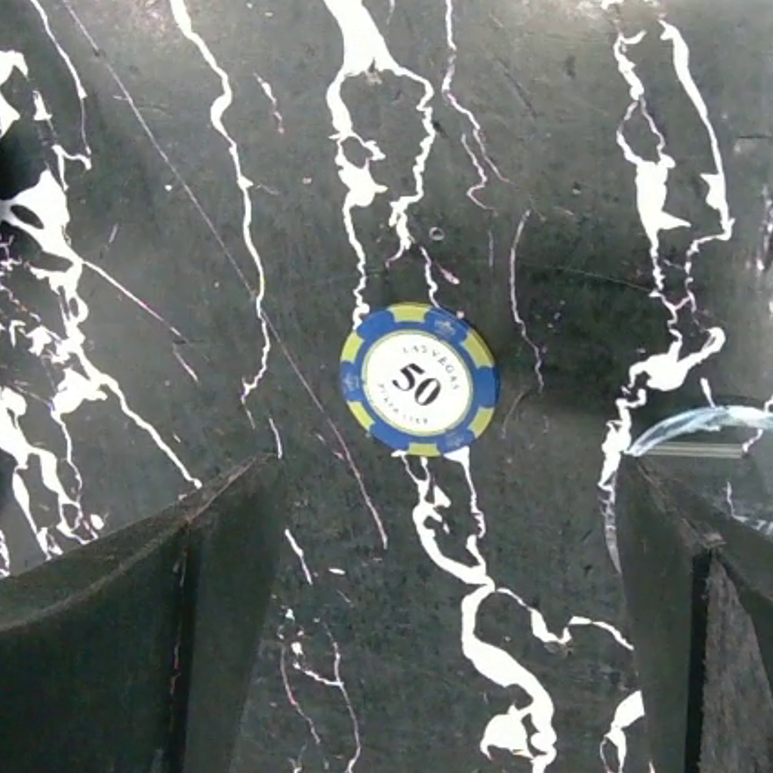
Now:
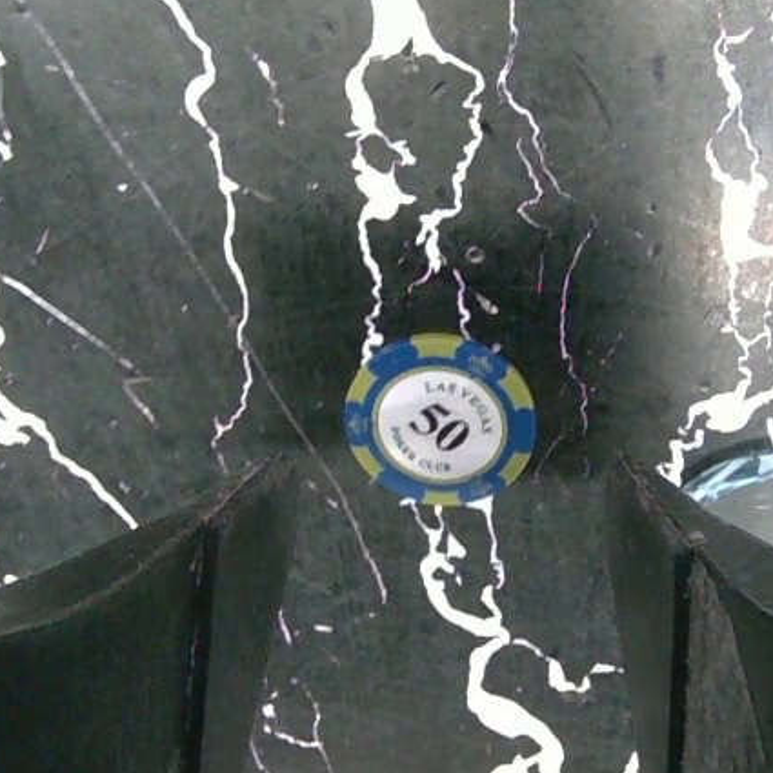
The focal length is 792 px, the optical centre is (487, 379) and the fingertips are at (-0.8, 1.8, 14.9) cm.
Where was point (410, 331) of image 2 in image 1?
[390, 301]
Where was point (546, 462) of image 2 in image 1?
[511, 418]
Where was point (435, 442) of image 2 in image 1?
[414, 398]
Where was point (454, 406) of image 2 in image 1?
[426, 365]
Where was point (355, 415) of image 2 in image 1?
[348, 374]
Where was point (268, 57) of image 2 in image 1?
[269, 79]
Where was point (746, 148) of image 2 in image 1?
[652, 132]
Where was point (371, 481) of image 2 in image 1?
[367, 433]
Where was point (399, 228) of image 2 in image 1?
[375, 213]
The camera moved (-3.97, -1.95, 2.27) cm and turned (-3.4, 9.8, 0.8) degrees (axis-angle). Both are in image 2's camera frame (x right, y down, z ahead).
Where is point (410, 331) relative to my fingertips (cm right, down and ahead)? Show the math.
Same point in image 1: (390, 301)
Lens distortion: small
Without the rotation = (390, 301) rotated by (3.4, -9.8, -0.8) degrees = (245, 252)
Parallax in x = 245 − 410 = -165 px
Pixels from centre = 245 − 487 = -242 px
Depth = (focal length × move right − pixels from centre × move ahead) / parallax = (792 × (-3.97) − (-242) × 2.27) / (-165) = (-3144.24 − (-549.34)) / (-165) = -2594.9 / (-165) = 15.7 cm
Right of the camera = (x − centre x) × depth / focal length = (410 − 487) × 15.7 / 792 = -1.5 cm
Down from the camera = (y − centre y) × depth / focal length = (331 − 379) × 15.7 / 792 = -1.0 cm
From the fingertips = (right, down, depth) − fingertips = (-1.5, -1.0, 15.7) − (-0.8, 1.8, 14.9) = (-0.7, -2.8, 0.8) cm
Would the fingertips close on that exact spot? no
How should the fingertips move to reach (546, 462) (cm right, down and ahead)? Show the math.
Same point in image 1: (511, 418)
Lens distortion: small
Without the rotation = (511, 418) rotated by (3.4, -9.8, -0.8) degrees = (375, 372)
Parallax in x = 375 − 546 = -171 px
Pixels from centre = 375 − 487 = -112 px
Depth = (focal length × move right − pixels from centre × move ahead) / parallax = (792 × (-3.97) − (-112) × 2.27) / (-171) = (-3144.24 − (-254.24)) / (-171) = -2890 / (-171) = 16.9 cm
Right of the camera = (x − centre x) × depth / focal length = (546 − 487) × 16.9 / 792 = 1.3 cm
Down from the camera = (y − centre y) × depth / focal length = (462 − 379) × 16.9 / 792 = 1.8 cm
From the fingertips = (right, down, depth) − fingertips = (1.3, 1.8, 16.9) − (-0.8, 1.8, 14.9) = (2.1, 0.0, 2.0) cm
Would the fingertips close on that exact spot? maybe
